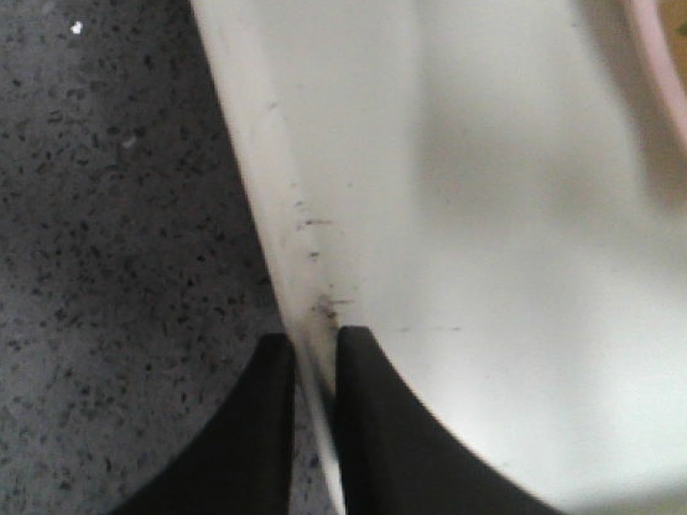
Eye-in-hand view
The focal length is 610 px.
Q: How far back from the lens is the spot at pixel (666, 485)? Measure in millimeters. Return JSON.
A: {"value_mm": 137}
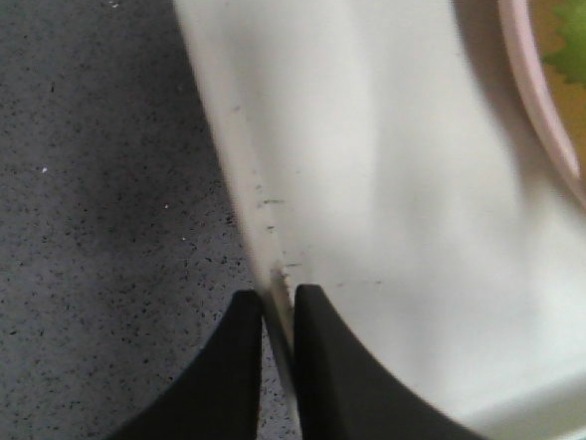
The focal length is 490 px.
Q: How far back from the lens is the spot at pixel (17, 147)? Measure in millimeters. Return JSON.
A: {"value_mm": 290}
